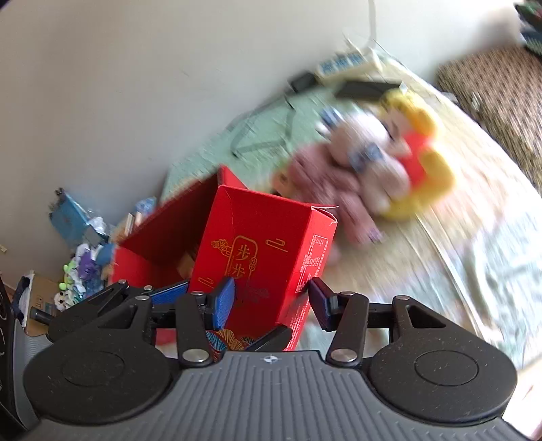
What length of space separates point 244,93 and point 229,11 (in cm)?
25.3

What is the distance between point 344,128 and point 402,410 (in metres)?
0.292

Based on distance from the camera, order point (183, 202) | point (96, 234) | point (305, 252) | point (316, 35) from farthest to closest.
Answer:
point (96, 234), point (316, 35), point (183, 202), point (305, 252)

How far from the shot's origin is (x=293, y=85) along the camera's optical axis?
599 mm

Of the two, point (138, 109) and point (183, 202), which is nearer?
point (183, 202)

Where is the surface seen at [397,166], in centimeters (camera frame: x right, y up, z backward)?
(14.8, 6.3, -26.8)

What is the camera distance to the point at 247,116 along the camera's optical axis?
2.317ft

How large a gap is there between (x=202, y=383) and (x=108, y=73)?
0.794 m

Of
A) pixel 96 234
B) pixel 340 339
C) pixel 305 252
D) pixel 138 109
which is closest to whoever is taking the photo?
pixel 340 339

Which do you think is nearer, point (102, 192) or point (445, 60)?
point (445, 60)

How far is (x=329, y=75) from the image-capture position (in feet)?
1.803

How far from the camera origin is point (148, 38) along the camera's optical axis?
18.82 inches

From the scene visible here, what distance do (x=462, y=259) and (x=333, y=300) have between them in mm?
252

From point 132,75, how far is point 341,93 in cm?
56.6

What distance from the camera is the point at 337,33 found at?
540mm

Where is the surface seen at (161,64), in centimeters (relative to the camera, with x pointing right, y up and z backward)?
(-30.0, 42.3, -54.6)

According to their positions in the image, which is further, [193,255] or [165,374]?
[193,255]

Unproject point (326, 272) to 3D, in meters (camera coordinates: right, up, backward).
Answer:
(0.074, -0.072, -0.336)

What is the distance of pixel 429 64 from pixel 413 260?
2.366 feet

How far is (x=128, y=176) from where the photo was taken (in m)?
0.801

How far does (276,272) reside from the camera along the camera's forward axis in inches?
5.16

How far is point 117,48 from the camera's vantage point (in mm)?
471

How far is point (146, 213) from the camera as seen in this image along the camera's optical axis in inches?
30.06
